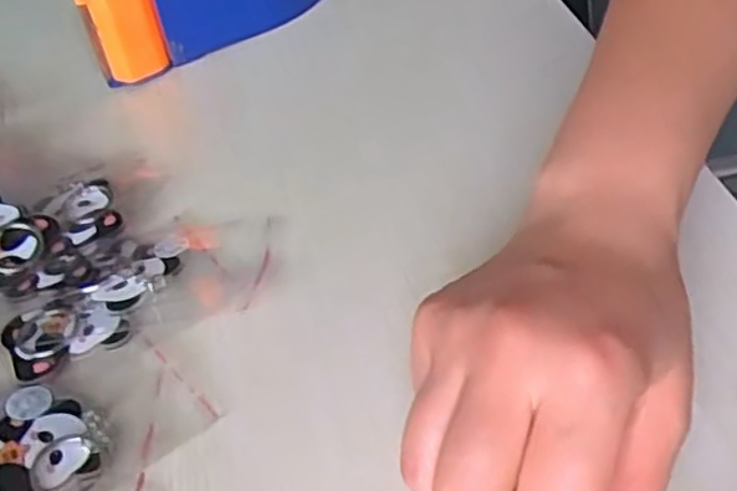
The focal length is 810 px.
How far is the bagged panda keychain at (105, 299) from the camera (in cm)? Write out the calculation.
Endpoints: (14, 372), (185, 240)
True size: about 8.9 cm
Apparent size = sqrt((185 - 14)^2 + (372 - 240)^2) = 216 px
Depth = focal length * true size / apparent size = 810 * 8.9 / 216 = 33.4 cm
